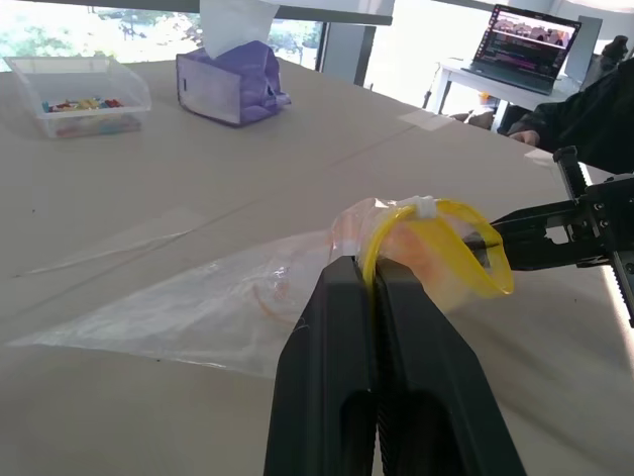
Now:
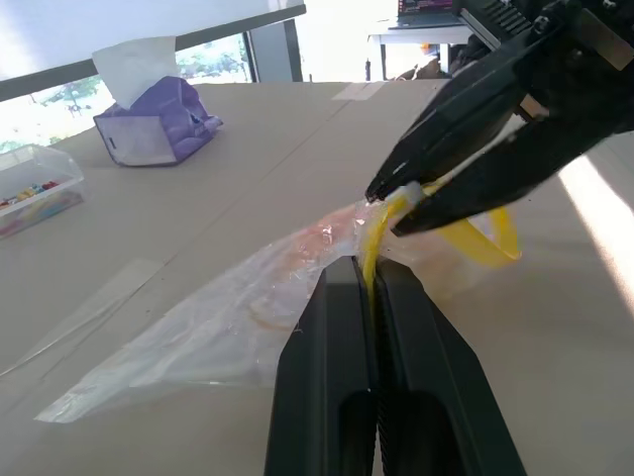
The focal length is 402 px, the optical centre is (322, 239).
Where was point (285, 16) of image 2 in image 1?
[369, 21]
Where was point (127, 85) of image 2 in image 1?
[220, 36]
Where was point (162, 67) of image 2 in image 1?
[256, 30]
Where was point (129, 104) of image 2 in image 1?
[216, 54]
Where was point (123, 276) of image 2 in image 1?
[168, 218]
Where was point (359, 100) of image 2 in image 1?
[424, 129]
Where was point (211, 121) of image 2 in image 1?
[281, 98]
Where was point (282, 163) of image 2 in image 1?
[340, 163]
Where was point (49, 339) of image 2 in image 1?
[86, 254]
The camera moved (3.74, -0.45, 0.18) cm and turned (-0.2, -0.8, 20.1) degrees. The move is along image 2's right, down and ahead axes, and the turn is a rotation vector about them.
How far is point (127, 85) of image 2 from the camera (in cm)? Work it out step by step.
Match in image 1: (220, 36)
Lens distortion: small
Without the rotation = (220, 36) rotated by (0.2, 0.8, -20.1) degrees = (162, 82)
Parallax in x = 162 − 127 = 35 px
Pixels from centre = 162 − 322 = -160 px
Depth = (focal length × move right − pixels from centre × move ahead) ÷ parallax = (402 × 3.74 − (-160) × 0.18) ÷ 35 = (1503.48 − (-28.8)) ÷ 35 = 1532.28 ÷ 35 = 43.8 cm
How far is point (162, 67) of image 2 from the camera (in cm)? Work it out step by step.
Match in image 1: (256, 30)
Lens distortion: small
Without the rotation = (256, 30) rotated by (0.2, 0.8, -20.1) degrees = (194, 63)
Parallax in x = 194 − 162 = 32 px
Pixels from centre = 194 − 322 = -128 px
Depth = (focal length × move right − pixels from centre × move ahead) ÷ parallax = (402 × 3.74 − (-128) × 0.18) ÷ 32 = (1503.48 − (-23.04)) ÷ 32 = 1526.52 ÷ 32 = 47.7 cm
